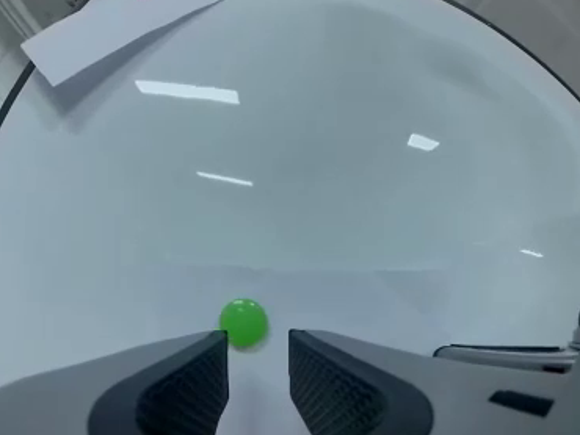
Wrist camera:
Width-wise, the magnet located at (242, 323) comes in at 30mm.
